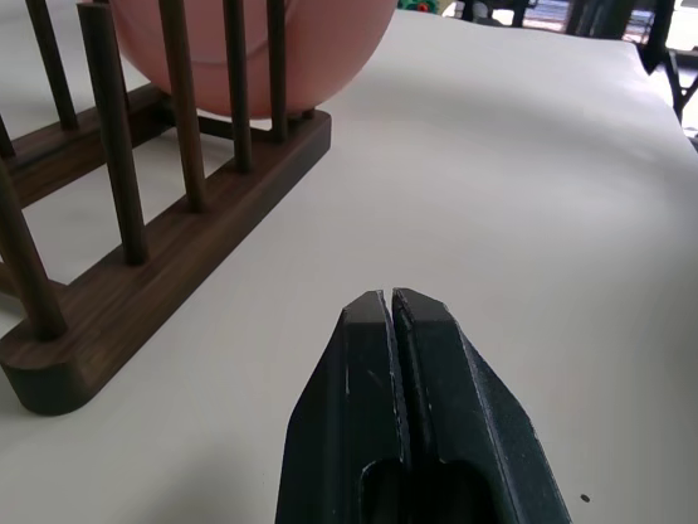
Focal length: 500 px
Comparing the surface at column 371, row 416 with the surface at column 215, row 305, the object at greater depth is the surface at column 215, row 305.
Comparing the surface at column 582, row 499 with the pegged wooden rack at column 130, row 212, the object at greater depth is the pegged wooden rack at column 130, row 212.
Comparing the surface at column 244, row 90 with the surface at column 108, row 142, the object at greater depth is the surface at column 244, row 90.
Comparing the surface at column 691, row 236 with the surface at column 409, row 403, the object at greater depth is the surface at column 691, row 236.
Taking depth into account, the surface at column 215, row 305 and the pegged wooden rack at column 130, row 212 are 5 centimetres apart.
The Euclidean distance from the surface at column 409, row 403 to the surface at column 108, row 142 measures 13 centimetres.
